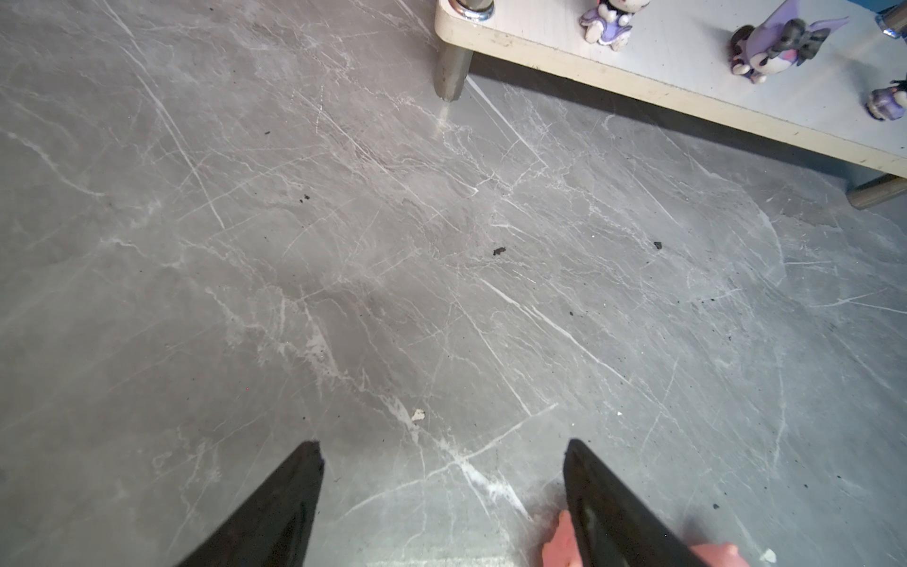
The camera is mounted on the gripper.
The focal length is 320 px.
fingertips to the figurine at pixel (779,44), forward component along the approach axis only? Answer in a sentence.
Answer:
In the pointing direction, the distance still to close between the jaws and the figurine at pixel (779,44) is 19.3 centimeters.
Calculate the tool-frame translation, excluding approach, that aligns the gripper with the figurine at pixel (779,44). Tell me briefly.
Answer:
Move 23.1 centimeters right and 12.3 centimeters up.
